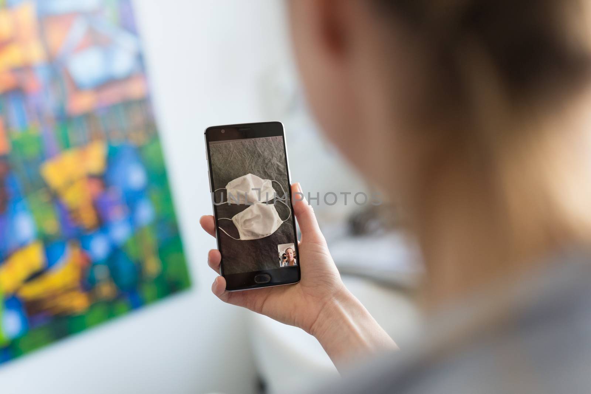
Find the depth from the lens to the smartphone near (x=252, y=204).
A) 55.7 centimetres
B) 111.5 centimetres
A
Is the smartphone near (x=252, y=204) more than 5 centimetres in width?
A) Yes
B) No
A
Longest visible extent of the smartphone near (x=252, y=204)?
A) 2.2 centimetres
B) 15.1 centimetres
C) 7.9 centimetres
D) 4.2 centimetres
B
